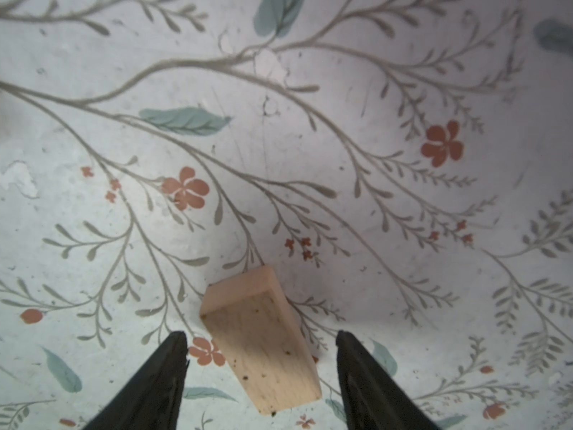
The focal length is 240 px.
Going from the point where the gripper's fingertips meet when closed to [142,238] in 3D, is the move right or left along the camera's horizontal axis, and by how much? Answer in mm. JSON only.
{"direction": "left", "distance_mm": 45}

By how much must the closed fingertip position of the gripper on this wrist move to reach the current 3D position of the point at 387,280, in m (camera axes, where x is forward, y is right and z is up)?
(0.010, 0.052, 0.024)

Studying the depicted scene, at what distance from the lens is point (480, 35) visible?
0.245 ft

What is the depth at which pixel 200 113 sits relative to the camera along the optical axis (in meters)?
0.074

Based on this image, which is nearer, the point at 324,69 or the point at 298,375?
the point at 324,69

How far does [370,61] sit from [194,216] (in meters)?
0.075

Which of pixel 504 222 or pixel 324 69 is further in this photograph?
pixel 504 222

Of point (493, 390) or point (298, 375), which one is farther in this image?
point (493, 390)

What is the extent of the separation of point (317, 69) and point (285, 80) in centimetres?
1.0

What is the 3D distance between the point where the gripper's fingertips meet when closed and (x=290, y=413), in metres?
0.064

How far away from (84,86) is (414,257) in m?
0.129

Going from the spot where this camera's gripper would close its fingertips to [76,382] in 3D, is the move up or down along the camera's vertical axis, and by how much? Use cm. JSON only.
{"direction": "down", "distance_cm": 3.1}

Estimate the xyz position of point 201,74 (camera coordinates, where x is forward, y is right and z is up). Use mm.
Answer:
(70, -26, 40)

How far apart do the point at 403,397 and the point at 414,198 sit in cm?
5.8

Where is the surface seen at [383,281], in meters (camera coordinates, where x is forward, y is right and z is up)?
(0.105, 0.039, -0.025)

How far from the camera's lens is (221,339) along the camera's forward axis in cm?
9.0

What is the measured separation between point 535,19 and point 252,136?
0.283 ft

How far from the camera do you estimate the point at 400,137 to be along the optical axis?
83mm

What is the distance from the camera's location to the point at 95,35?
63 millimetres

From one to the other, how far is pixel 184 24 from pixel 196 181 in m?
0.043

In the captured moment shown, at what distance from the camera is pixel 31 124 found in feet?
0.227

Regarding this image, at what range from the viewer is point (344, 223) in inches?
3.66

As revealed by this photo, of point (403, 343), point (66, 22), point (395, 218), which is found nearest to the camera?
point (66, 22)

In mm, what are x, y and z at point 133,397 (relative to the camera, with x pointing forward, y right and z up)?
(59, -40, -44)

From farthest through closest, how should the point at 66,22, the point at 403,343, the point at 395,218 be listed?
1. the point at 403,343
2. the point at 395,218
3. the point at 66,22

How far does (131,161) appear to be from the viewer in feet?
0.252

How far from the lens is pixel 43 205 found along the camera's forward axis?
7.9 centimetres
